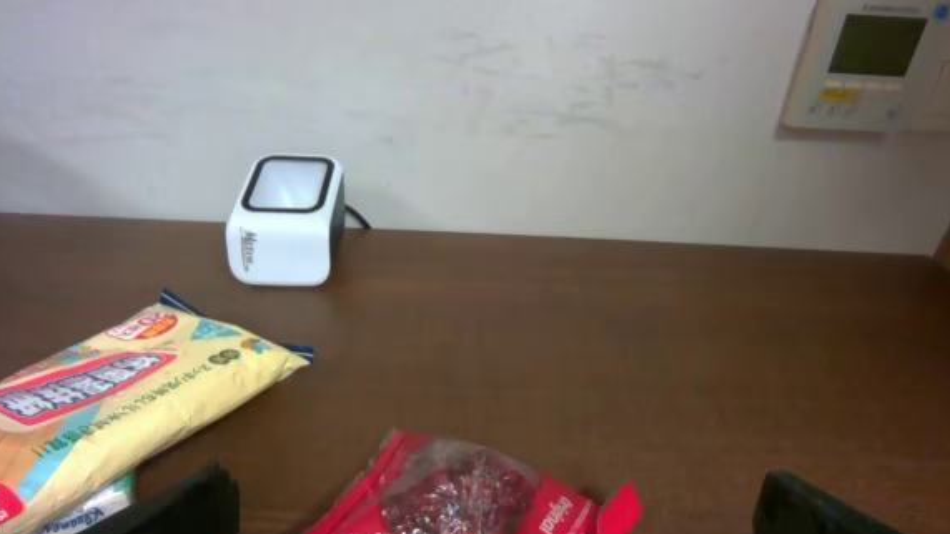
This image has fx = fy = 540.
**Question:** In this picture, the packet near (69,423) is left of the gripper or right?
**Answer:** left

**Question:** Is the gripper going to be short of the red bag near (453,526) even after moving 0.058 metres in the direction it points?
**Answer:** yes

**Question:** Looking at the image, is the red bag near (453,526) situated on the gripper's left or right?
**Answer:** left

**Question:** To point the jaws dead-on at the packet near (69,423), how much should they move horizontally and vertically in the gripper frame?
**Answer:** left by 0.201 metres; down by 0.087 metres

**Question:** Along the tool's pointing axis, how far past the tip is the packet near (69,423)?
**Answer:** 0.131 metres

